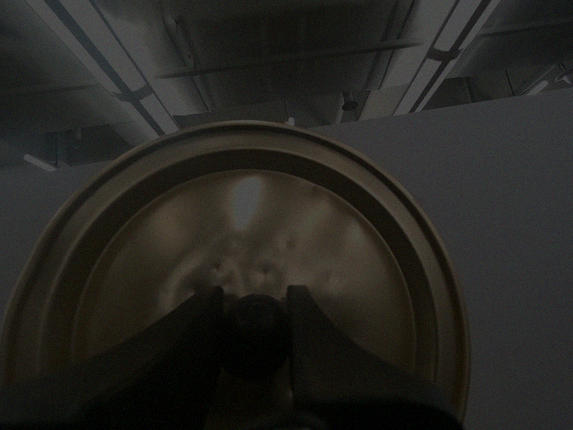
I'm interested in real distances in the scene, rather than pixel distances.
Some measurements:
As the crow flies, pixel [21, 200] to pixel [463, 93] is 2302 millimeters.
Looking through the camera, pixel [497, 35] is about 1437 millimeters away.
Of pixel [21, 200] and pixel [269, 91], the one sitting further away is pixel [269, 91].
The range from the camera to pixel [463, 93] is 2119 millimeters.
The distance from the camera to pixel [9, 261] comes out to 397 millimeters.
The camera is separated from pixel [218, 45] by 1139 millimeters.
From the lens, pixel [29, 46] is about 1137 millimeters away.
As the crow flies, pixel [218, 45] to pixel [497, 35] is 1154 millimeters.
